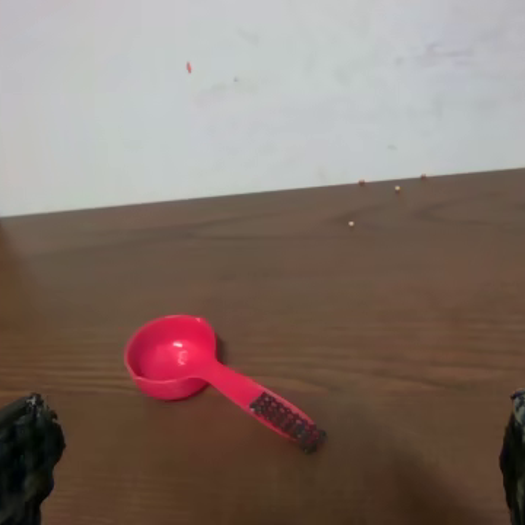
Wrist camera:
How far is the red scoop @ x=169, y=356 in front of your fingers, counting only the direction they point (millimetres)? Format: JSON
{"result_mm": 216}

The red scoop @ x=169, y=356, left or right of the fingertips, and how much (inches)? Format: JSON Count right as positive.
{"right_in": -3.4}

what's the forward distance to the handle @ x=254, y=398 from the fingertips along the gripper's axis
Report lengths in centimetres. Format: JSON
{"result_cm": 16.0}

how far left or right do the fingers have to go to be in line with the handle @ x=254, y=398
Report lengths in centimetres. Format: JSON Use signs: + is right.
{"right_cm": -1.9}

